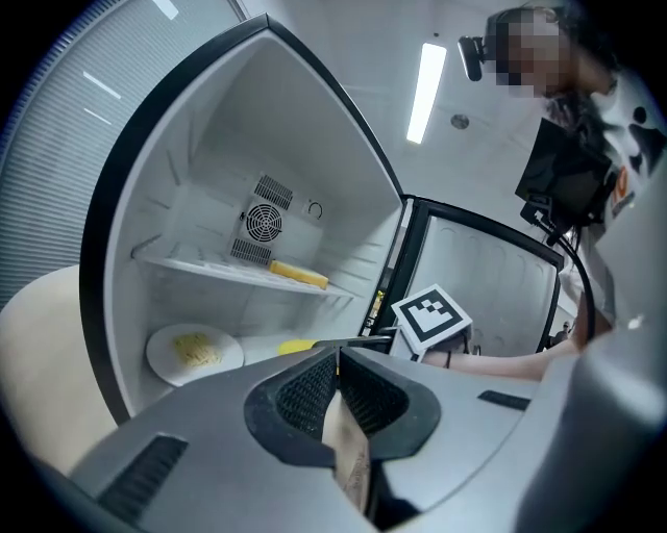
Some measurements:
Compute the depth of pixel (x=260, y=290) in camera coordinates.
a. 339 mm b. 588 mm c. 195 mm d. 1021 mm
a

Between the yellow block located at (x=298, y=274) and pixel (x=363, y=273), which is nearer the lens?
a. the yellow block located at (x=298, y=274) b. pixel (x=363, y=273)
a

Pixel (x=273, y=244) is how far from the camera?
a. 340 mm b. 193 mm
a

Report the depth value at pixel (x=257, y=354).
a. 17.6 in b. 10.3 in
b

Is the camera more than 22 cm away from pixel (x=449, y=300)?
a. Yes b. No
b

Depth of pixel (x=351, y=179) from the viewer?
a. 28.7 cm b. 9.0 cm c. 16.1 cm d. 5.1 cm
a

